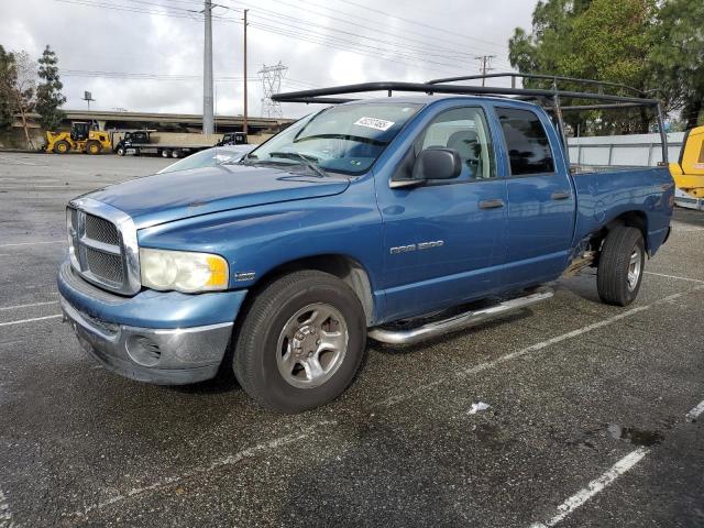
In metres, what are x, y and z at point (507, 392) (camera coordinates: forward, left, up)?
(3.97, -1.03, -0.85)

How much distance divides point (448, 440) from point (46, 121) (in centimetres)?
7263

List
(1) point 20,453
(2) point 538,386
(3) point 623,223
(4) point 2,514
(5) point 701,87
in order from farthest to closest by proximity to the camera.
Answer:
(5) point 701,87
(3) point 623,223
(2) point 538,386
(1) point 20,453
(4) point 2,514

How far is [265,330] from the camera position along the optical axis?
128 inches

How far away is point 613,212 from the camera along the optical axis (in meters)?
5.51

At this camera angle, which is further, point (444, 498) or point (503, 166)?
point (503, 166)

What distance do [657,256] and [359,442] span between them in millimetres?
7690

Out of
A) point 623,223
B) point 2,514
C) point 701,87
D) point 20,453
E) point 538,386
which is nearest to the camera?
point 2,514

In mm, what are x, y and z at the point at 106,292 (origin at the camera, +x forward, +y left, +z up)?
(3398, 1392, -159)

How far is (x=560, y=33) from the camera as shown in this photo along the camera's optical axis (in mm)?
32906

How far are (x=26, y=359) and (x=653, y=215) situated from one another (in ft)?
19.1

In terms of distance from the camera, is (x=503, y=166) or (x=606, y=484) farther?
(x=503, y=166)

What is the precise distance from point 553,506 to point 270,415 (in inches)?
65.4

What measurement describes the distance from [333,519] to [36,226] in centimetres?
1042

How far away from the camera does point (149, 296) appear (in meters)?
3.11

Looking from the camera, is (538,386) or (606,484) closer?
(606,484)

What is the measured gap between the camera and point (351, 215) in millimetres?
3561

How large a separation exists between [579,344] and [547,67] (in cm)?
3176

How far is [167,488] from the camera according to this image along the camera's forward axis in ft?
9.25

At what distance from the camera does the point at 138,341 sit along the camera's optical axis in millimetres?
3105

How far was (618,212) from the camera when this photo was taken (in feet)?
18.3

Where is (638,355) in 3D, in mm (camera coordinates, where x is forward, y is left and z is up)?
(4707, -2248, -721)

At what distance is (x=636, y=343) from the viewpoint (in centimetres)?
499
